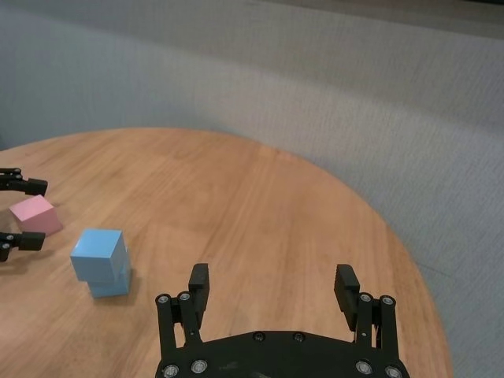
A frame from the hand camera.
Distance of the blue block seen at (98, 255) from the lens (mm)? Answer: Its depth is about 234 millimeters.
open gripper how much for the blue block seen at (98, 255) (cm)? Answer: Somewhere near 4.5 centimeters.
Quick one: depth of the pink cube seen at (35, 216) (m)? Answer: It's roughly 0.303 meters from the lens.
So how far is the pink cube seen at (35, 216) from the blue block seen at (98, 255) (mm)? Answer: I get 122 millimeters.
